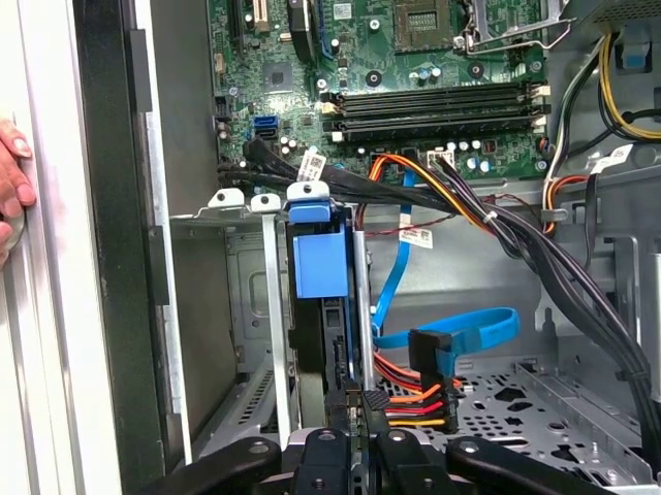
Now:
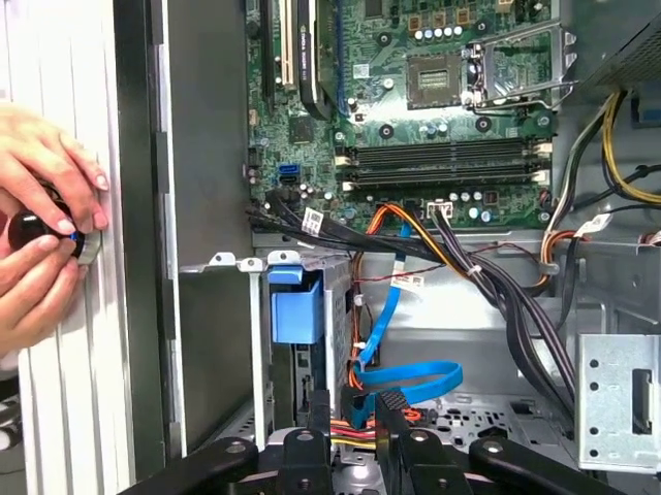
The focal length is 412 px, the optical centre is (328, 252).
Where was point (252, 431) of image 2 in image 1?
[255, 422]
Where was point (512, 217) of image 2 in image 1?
[509, 167]
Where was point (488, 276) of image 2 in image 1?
[504, 223]
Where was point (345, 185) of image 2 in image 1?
[335, 135]
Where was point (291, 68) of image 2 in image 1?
[265, 4]
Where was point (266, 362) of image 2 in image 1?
[287, 326]
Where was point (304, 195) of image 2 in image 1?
[285, 150]
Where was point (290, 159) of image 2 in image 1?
[265, 111]
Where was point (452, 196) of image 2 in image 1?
[450, 145]
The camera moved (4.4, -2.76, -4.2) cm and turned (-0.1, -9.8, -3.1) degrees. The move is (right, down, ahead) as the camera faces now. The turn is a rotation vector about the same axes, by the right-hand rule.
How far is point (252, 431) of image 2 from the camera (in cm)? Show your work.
In image 1: (255, 422)
Lens distortion: small
Corrected for the turn = (255, 422) rotated by (0.1, 9.8, 3.1) degrees = (317, 416)
Shift in x = 317 - 252 = 65 px
Pixels from centre = 317 - 328 = -11 px
Depth = (focal length * move right - pixels from centre * move ahead) / shift = (412 * 4.4 - (-11) * (-4.2)) / 65 = (1812.8 - 46.2) / 65 = 1766.6 / 65 = 27.2 cm
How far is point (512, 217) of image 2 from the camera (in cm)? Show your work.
In image 1: (509, 167)
Lens distortion: small
Corrected for the turn = (509, 167) rotated by (0.1, 9.8, 3.1) degrees = (606, 171)
Shift in x = 606 - 512 = 94 px
Pixels from centre = 606 - 328 = 278 px
Depth = (focal length * move right - pixels from centre * move ahead) / shift = (412 * 4.4 - 278 * (-4.2)) / 94 = (1812.8 - (-1167.6)) / 94 = 2980.4 / 94 = 31.7 cm
